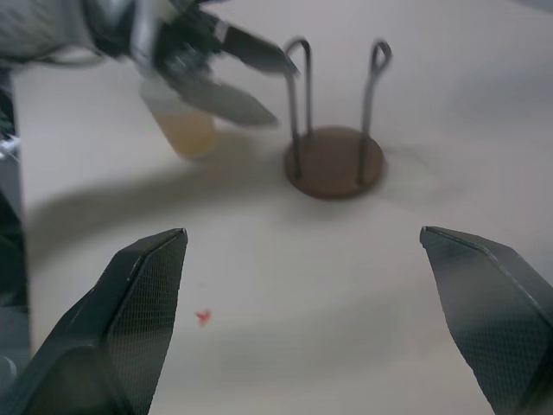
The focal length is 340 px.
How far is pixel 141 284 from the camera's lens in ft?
0.229

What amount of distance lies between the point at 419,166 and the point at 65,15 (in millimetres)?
328

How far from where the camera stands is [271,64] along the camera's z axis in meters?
0.273

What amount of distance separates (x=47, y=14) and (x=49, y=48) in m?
0.024

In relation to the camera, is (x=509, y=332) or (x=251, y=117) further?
(x=251, y=117)

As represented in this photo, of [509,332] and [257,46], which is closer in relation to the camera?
[509,332]

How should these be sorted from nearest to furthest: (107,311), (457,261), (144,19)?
(107,311)
(457,261)
(144,19)

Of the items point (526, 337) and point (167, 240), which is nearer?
point (526, 337)

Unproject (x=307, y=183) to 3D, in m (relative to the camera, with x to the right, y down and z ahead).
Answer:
(0.035, -0.024, 0.340)

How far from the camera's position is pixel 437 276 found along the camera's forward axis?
0.305ft

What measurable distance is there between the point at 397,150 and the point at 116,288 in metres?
0.347

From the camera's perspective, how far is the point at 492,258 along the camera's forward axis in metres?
0.072

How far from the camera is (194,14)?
0.760 feet

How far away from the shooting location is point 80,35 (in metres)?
0.243

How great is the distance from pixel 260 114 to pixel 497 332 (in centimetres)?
20.8

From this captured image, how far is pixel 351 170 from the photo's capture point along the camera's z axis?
0.345 metres

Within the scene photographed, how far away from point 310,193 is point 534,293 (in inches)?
10.80

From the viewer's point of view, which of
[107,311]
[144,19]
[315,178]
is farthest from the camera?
[315,178]

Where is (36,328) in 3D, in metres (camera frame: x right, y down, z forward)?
(-0.198, 0.102, 0.284)

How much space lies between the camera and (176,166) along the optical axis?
38.4 cm

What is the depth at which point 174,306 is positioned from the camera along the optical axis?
0.295 ft

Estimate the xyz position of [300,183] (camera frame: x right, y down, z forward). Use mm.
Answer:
(28, -24, 341)
